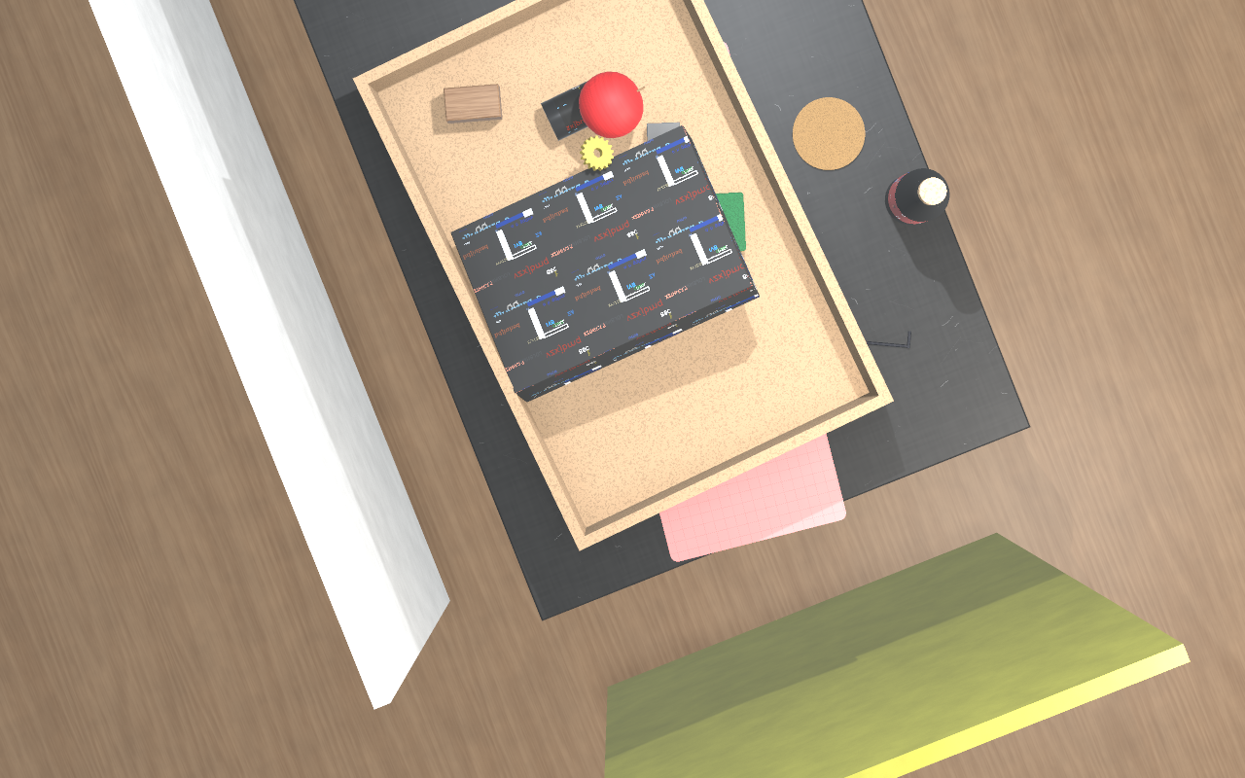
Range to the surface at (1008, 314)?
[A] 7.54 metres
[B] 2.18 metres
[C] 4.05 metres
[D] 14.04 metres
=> [C]
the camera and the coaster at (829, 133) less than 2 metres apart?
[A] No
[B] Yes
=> [A]
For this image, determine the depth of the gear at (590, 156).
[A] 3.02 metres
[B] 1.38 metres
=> [A]
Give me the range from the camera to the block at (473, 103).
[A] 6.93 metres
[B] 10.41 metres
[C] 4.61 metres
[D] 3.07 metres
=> [D]
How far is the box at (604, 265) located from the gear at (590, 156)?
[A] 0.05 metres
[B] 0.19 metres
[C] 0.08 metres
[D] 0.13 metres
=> [D]
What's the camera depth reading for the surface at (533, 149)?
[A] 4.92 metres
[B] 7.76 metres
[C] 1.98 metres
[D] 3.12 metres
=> [D]
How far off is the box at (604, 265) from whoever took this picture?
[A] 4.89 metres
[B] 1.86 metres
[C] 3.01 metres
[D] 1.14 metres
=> [C]
